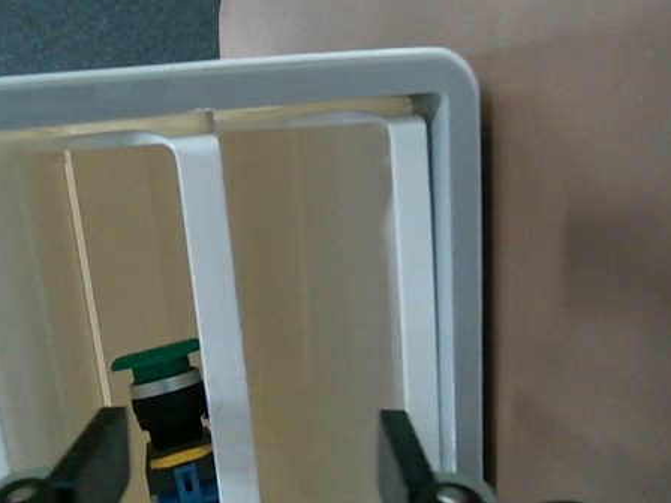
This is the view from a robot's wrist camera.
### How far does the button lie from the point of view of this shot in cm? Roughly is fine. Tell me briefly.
Roughly 22 centimetres from the viewpoint.

